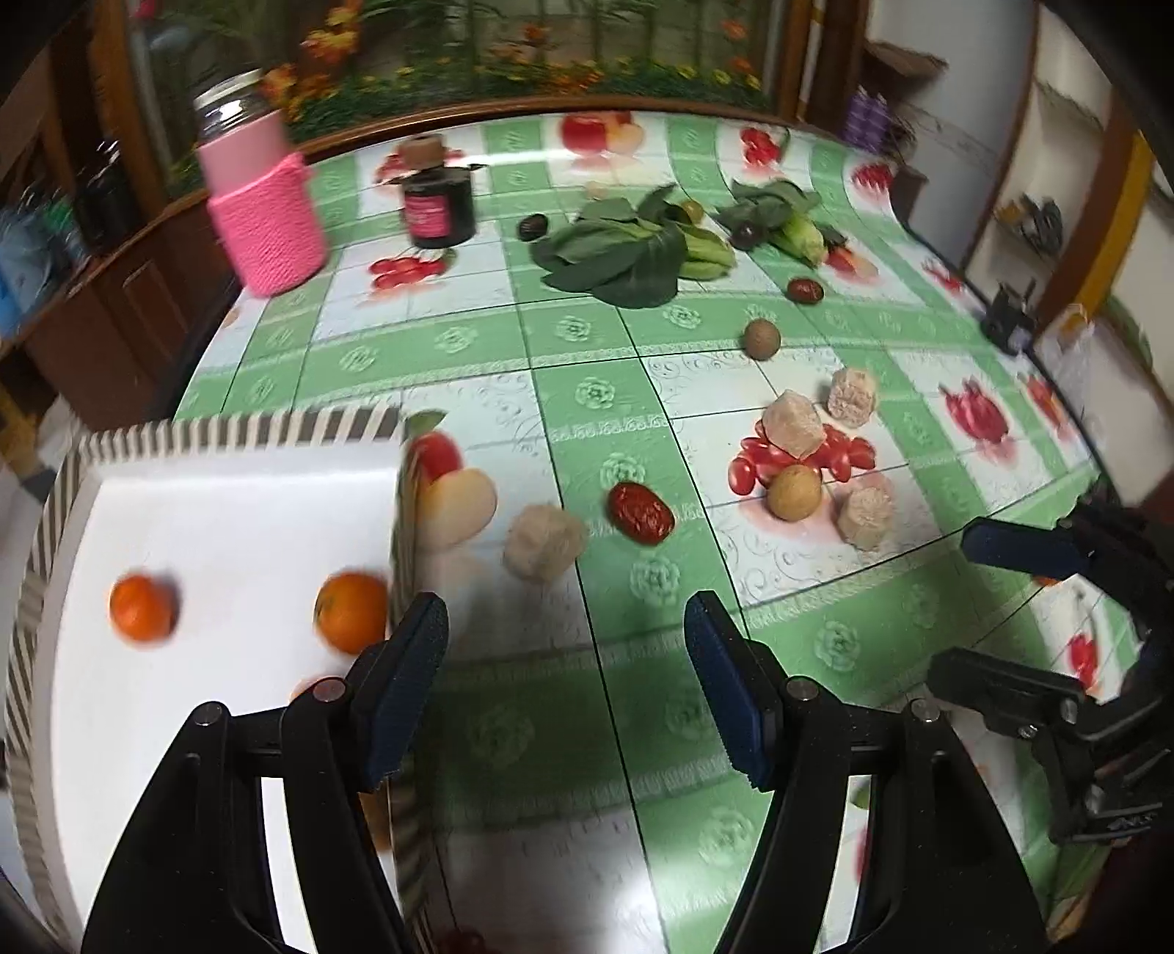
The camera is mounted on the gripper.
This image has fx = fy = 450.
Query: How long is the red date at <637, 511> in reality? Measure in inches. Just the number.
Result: 1.1
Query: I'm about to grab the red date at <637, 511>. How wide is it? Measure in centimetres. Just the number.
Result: 1.9
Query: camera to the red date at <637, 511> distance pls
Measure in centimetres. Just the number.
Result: 16.9
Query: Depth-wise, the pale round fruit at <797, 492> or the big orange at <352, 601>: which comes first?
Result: big orange
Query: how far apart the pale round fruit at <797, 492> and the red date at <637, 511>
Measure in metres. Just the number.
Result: 0.069
